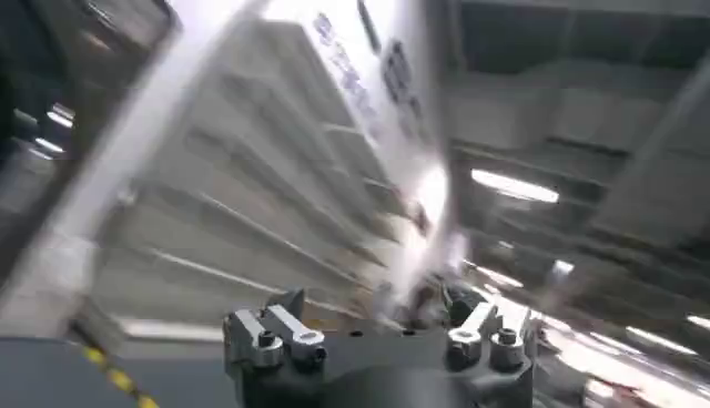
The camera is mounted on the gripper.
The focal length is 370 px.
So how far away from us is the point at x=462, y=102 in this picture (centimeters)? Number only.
496

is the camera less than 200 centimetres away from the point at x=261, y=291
No

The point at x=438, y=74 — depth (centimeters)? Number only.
445

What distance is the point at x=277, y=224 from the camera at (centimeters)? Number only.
260

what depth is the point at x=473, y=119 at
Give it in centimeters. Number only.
514

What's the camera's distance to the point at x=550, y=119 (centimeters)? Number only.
447

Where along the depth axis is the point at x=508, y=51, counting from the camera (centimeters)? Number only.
391

